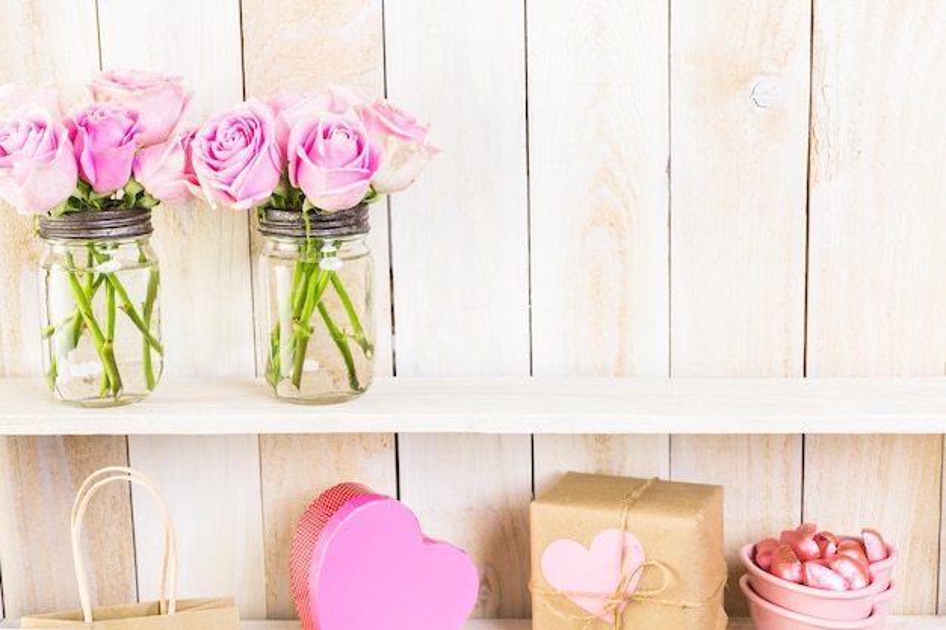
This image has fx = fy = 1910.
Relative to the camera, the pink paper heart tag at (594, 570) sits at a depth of 129 centimetres.
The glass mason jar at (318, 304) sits 129 centimetres from the camera.
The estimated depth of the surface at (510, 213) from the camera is 136 centimetres.
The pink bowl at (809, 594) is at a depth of 127 centimetres.
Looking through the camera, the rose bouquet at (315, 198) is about 124 centimetres away.
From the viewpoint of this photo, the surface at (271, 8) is 134 centimetres away.
